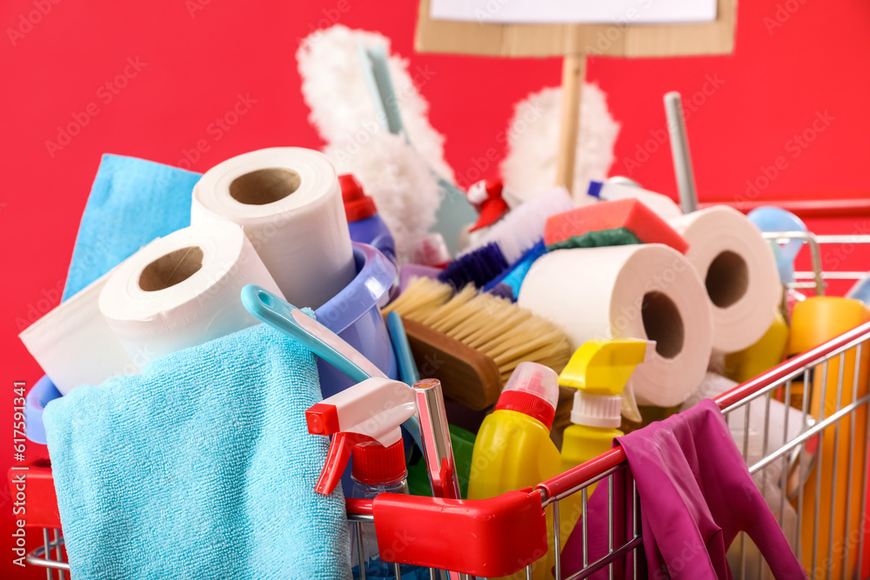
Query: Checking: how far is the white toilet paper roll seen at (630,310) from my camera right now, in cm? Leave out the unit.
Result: 65.8
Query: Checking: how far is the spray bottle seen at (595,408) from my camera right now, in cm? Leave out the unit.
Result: 57.0
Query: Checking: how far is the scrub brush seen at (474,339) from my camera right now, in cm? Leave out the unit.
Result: 65.3
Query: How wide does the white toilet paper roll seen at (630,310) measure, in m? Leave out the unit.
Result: 0.095
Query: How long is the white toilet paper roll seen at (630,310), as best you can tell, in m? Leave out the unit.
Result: 0.136
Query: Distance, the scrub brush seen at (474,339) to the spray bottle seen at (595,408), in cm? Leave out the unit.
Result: 11.3
